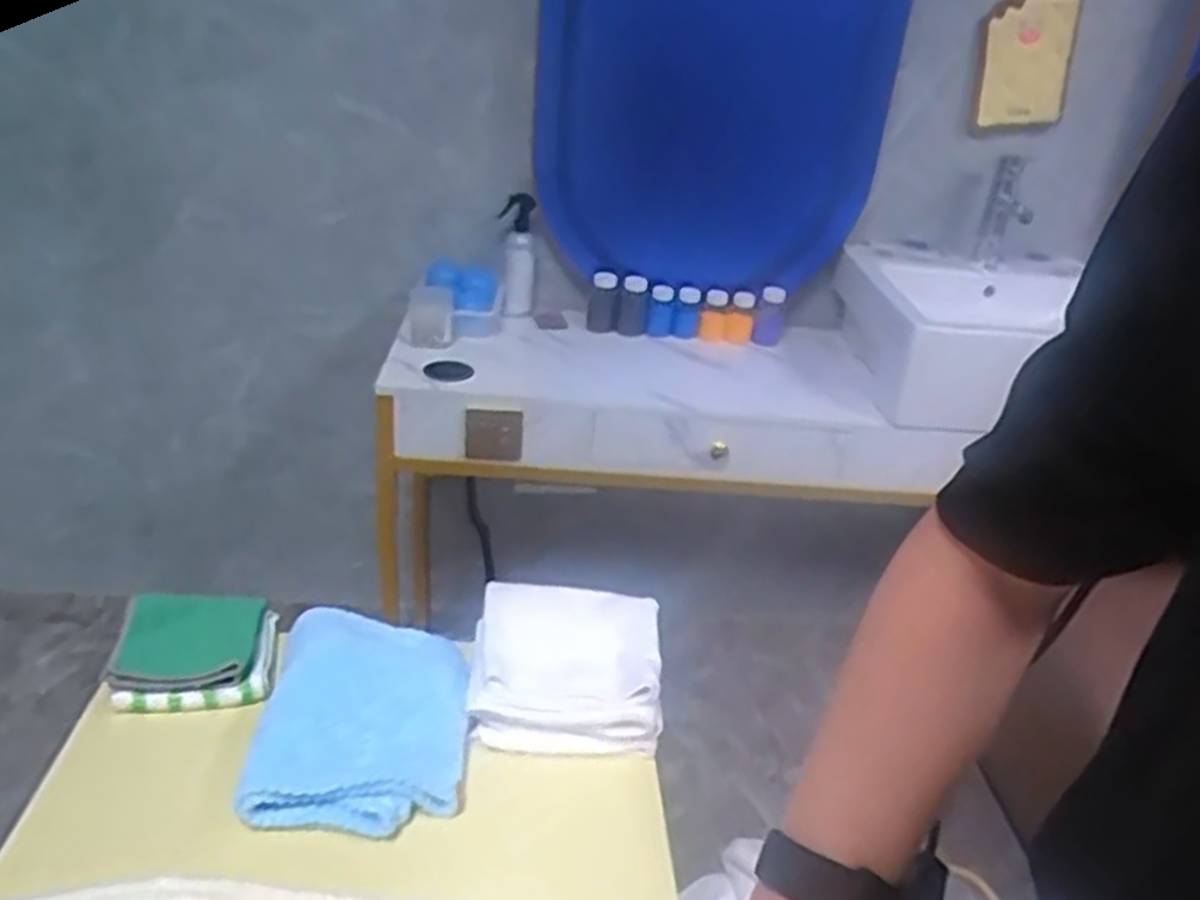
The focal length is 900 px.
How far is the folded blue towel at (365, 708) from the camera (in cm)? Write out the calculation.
Opposite edges: (249, 744), (467, 744)
Physical size: about 19.3 cm
Size in the image = 467 - 249 = 218 px
Distance from the camera = focal length * physical size / size in the image = 900 * 19.3 / 218 = 79.7 cm
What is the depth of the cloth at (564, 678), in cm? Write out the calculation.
Opposite edges: (472, 667), (662, 667)
Physical size: about 18.1 cm
Size in the image = 662 - 472 = 190 px
Distance from the camera = focal length * physical size / size in the image = 900 * 18.1 / 190 = 85.7 cm
